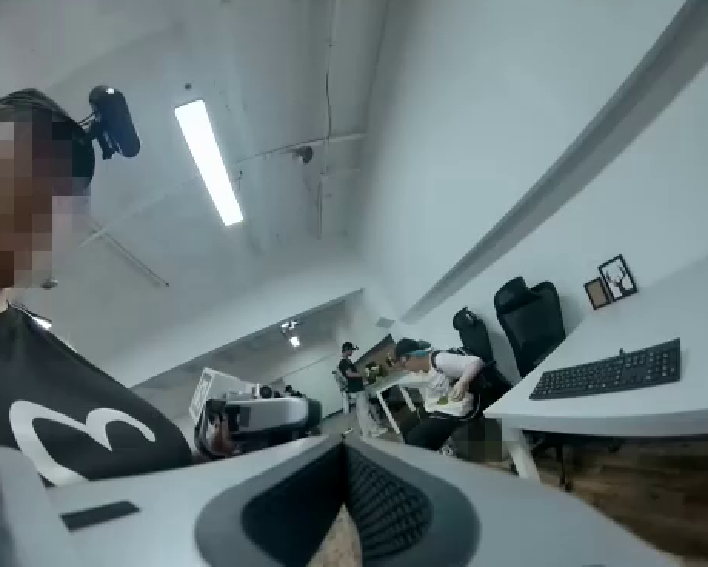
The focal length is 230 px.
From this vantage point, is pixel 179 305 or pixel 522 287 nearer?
pixel 522 287

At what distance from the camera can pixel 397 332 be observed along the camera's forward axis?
352.2cm

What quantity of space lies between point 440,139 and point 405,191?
0.631m

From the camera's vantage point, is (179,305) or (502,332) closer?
(502,332)

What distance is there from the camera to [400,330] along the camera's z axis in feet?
11.138

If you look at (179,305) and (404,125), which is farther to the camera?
(179,305)

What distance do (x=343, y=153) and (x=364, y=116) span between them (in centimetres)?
45.1

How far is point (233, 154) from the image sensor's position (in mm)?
1936

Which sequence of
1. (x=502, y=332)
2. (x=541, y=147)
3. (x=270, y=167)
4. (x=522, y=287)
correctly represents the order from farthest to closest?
(x=270, y=167)
(x=502, y=332)
(x=522, y=287)
(x=541, y=147)

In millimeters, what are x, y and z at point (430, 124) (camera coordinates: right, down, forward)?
(536, -1168, 1527)

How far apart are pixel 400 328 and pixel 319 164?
243.9 cm

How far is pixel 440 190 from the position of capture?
169.7 cm

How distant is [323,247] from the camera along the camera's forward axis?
12.114 ft

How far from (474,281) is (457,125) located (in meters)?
1.171

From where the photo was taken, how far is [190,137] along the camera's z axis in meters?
1.335

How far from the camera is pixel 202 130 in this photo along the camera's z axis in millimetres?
1337

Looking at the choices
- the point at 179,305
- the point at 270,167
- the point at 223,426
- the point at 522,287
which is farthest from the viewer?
the point at 179,305

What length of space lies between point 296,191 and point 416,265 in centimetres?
169.4

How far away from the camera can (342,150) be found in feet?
7.792

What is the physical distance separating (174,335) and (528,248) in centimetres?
414.6

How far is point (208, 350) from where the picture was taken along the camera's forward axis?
9.335 ft

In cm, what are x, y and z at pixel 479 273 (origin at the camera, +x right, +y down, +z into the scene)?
(101.1, -10.5, 176.6)

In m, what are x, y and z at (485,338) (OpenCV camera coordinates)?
(1.048, 0.406, 1.661)
